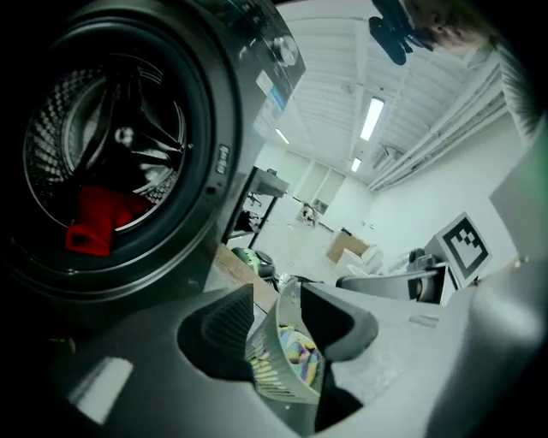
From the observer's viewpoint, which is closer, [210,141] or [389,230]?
[210,141]

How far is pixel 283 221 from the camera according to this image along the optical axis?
10.161 feet

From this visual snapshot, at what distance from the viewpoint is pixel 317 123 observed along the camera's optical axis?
117.14 inches

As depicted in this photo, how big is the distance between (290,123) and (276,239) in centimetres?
389.6

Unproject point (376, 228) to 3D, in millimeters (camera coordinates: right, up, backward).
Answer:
(2449, -200, -2679)

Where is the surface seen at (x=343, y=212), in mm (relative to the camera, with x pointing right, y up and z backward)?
(2568, 308, -4545)

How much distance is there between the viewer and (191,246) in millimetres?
259

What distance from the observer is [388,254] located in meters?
1.634

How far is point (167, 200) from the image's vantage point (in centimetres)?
22.3

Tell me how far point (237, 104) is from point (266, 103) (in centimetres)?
6.6

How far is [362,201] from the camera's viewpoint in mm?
4291

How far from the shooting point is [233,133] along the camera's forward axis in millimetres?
192

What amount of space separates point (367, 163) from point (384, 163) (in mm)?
953

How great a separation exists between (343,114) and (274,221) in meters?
2.808

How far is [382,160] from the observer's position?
2.502m

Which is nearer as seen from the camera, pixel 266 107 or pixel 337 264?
pixel 266 107
